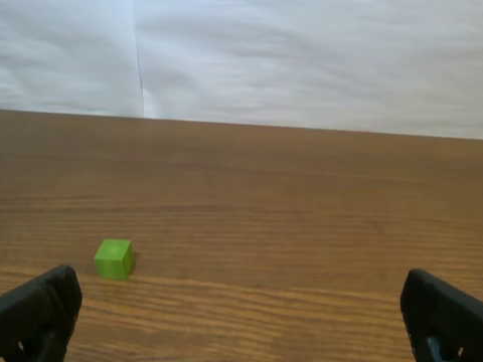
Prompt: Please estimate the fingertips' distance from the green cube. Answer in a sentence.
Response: The gap is 23.9 cm.

